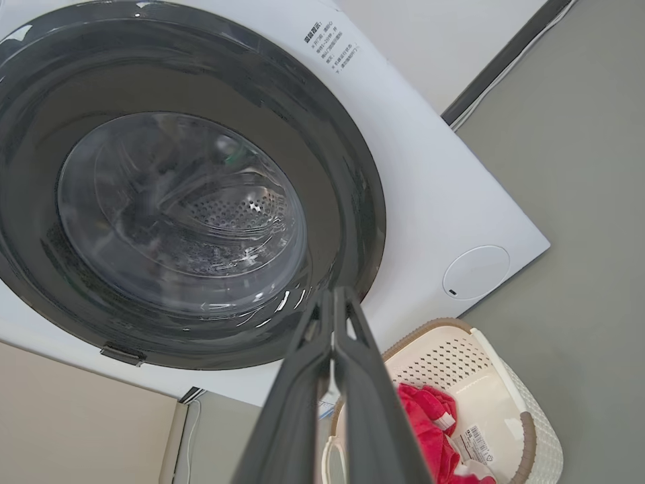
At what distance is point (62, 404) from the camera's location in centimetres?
97.4

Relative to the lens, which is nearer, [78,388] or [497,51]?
[497,51]

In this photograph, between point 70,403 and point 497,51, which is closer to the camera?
point 497,51

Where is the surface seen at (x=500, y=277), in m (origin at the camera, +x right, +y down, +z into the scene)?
(0.290, 0.058, 0.531)

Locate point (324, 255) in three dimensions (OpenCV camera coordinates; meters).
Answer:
(0.003, 0.018, 0.441)

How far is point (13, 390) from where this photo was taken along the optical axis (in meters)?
0.909

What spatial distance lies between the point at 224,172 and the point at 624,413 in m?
0.569

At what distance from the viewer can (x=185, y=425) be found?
4.084 feet

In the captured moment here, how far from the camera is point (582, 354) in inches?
16.83

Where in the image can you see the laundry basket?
[523,417]

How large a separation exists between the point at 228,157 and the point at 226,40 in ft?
0.512

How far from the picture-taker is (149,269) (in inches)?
19.23

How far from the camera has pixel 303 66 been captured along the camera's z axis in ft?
0.987

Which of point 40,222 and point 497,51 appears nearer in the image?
point 40,222

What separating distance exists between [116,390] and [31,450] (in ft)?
0.834

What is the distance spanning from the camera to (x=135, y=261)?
478 millimetres

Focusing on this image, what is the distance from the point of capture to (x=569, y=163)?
56.1cm

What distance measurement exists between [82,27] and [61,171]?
0.164 meters
